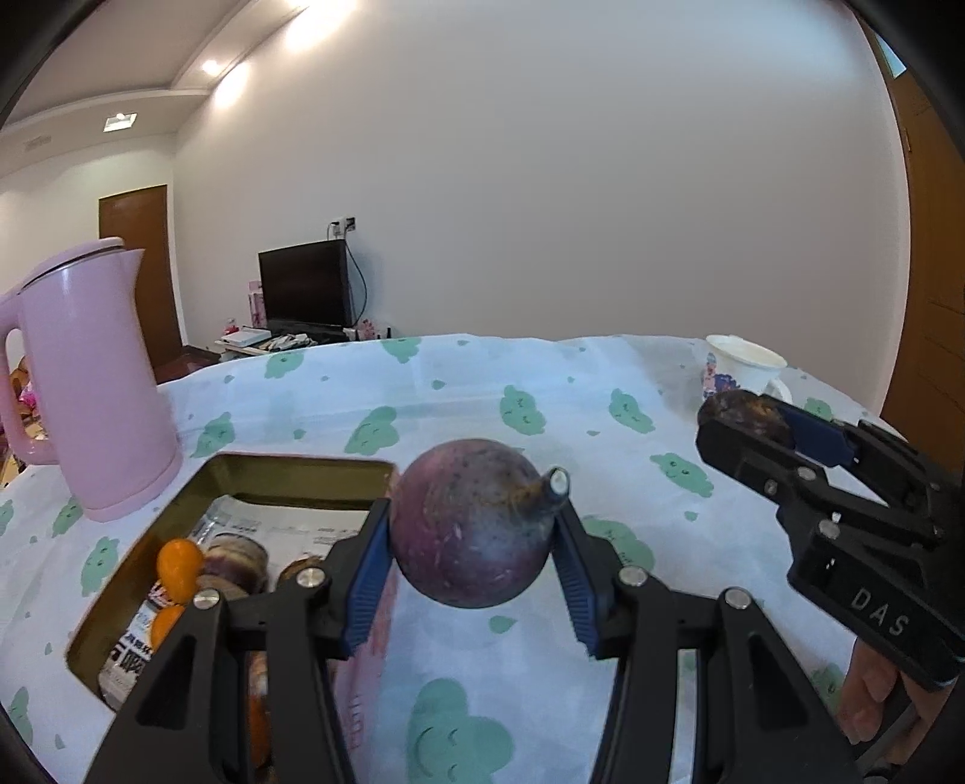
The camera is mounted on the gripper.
**Question:** Is the purple round fruit at (474, 512)'s width bigger than 10 centimeters?
1) Yes
2) No
**Answer:** 2) No

**Question:** Looking at this photo, what's the depth of the box at (266, 480)?
1) 39 centimeters
2) 64 centimeters
3) 23 centimeters
**Answer:** 3) 23 centimeters

**Question:** How far from the camera would you say the cloth at (608, 409) is?
1) 38 centimeters
2) 59 centimeters
**Answer:** 1) 38 centimeters

**Question:** How far into the scene is the purple round fruit at (474, 512), counting from the camera?
1) 5 centimeters
2) 2 centimeters
3) 3 centimeters
4) 9 centimeters
**Answer:** 4) 9 centimeters

